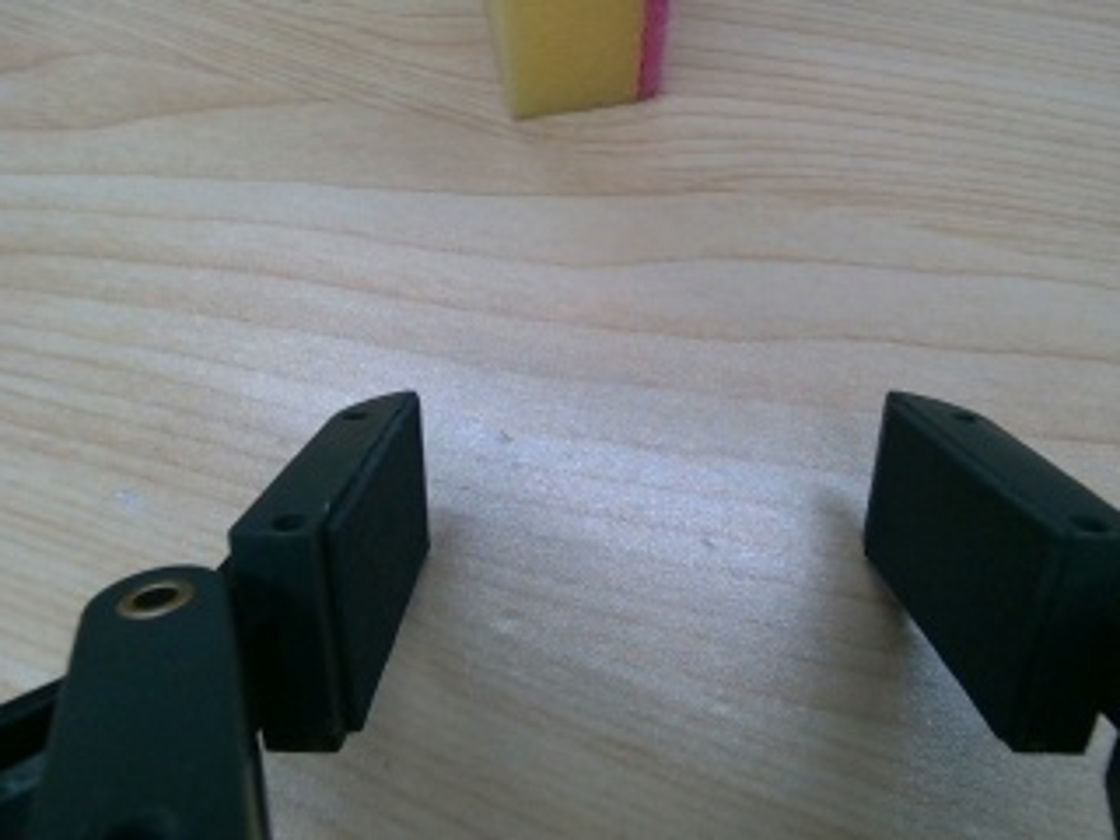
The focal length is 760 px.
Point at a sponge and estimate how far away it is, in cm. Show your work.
Pixel: (579, 54)
Edges: (498, 59), (659, 59)
Size in the image = 659 - 498 = 161 px
Physical size ≈ 3.0 cm
Distance from the camera = focal length · physical size / size in the image = 760 · 3.0 / 161 = 14.2 cm
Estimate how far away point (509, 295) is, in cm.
12.8
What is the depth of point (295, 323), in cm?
12.5
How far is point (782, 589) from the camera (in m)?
0.105
